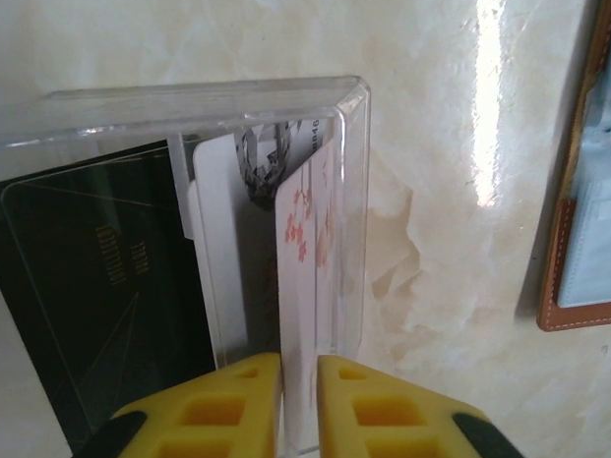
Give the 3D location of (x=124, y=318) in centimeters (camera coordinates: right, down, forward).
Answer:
(-4.2, 2.1, 8.9)

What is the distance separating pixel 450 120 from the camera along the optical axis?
128mm

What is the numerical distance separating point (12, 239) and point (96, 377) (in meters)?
0.038

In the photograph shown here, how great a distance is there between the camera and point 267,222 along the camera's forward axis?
8.9 centimetres

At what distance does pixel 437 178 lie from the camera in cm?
13.7

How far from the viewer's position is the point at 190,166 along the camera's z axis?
0.242 feet

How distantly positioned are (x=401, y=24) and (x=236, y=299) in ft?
0.303

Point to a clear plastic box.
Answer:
[352,190]

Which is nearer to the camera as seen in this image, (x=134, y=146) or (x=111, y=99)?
(x=134, y=146)

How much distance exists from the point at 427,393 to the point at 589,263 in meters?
0.114

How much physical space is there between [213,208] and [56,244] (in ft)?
0.102

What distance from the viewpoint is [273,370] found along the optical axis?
80mm

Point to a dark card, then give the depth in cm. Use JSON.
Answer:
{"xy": [96, 278], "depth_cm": 8.2}

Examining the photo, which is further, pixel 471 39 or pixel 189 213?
pixel 471 39

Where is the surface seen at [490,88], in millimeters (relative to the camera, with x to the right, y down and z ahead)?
(60, -45, 126)

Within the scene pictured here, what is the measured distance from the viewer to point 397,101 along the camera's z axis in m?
0.124

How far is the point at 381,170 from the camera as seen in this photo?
0.436ft

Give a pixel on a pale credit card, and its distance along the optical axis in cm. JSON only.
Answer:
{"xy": [306, 278], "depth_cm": 8.9}

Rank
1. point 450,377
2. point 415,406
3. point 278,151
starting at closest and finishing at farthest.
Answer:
point 415,406 → point 278,151 → point 450,377

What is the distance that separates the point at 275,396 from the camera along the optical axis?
7.6 cm
